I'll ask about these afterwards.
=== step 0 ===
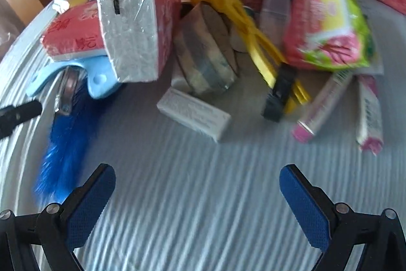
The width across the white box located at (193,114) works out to 2.8 cm.
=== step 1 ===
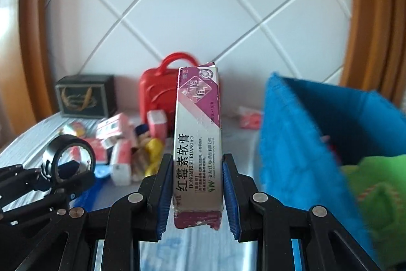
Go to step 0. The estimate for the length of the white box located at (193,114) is 7.2 cm.
